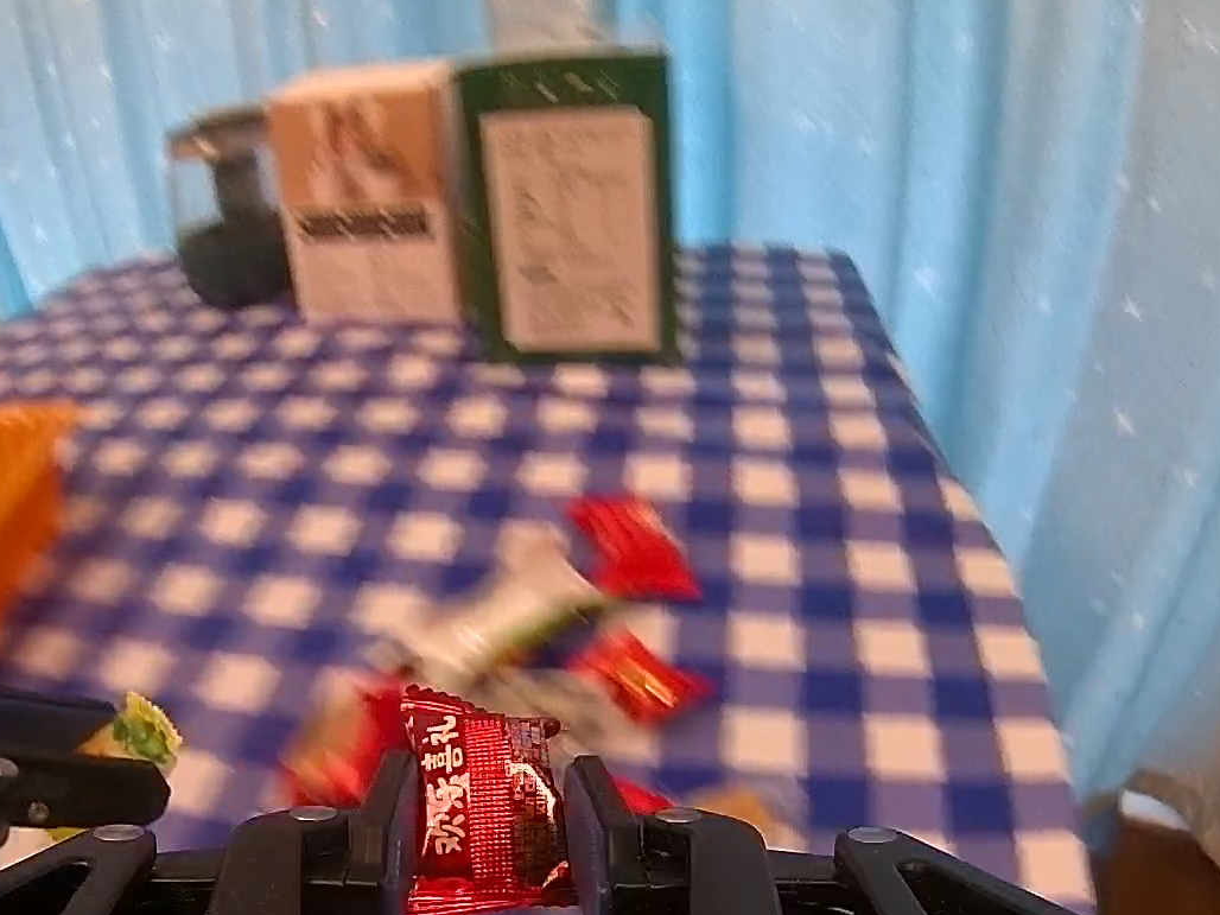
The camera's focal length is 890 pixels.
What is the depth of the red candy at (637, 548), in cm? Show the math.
Physical size ≈ 3.6 cm
Endpoints: (598, 564), (670, 536)
Size in pixels = sqrt((670 - 598)^2 + (564 - 536)^2) = 77 px
Depth = focal length * physical size / size in pixels = 890 * 3.6 / 77 = 41.6 cm
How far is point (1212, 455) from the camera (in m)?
0.63
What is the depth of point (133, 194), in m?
1.11
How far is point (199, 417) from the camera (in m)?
0.58
